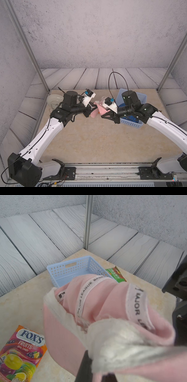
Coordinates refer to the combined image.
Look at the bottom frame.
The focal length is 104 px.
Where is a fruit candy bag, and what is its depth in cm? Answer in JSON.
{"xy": [16, 353], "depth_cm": 30.3}
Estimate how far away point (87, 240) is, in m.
0.762
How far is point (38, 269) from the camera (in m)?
0.557
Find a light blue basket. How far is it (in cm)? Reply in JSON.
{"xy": [68, 270], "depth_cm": 56.6}
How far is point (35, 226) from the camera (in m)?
0.451
